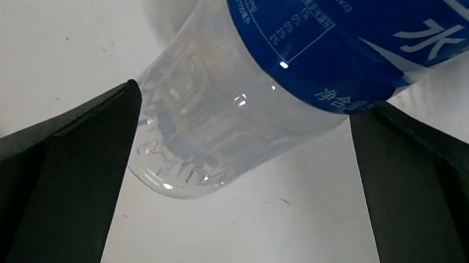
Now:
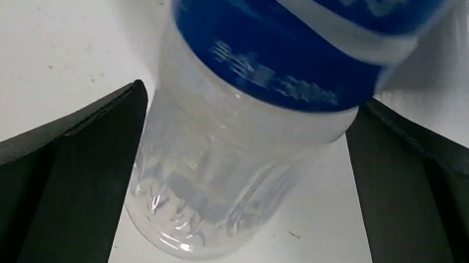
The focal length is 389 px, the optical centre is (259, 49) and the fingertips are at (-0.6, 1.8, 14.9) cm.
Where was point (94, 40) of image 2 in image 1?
[106, 12]
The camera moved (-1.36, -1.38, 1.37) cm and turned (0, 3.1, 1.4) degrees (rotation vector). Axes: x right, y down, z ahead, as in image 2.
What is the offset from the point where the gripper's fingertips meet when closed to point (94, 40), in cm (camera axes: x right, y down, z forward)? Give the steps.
In image 1: (106, 12)
Lens distortion: small
Corrected for the turn = (106, 12) rotated by (0, -3.1, -1.4) degrees = (80, 15)
Parallax in y = 15 - 40 = -25 px
Pixels from centre = 15 - 49 = -34 px
Depth = (focal length * move down - pixels from centre * move ahead) / parallax = (389 * (-1.38) - (-34) * 1.37) / (-25) = (-536.82 - (-46.58)) / (-25) = -490.24 / (-25) = 19.6 cm
Right of the camera = (x - centre x) * depth / focal length = (94 - 259) * 19.6 / 389 = -8.3 cm
Down from the camera = (y - centre y) * depth / focal length = (40 - 49) * 19.6 / 389 = -0.5 cm
Offset = (right, down, depth) - fingertips = (-8.3, -0.5, 19.6) - (-0.6, 1.8, 14.9) = (-7.7, -2.3, 4.7) cm
Between the fingers? no
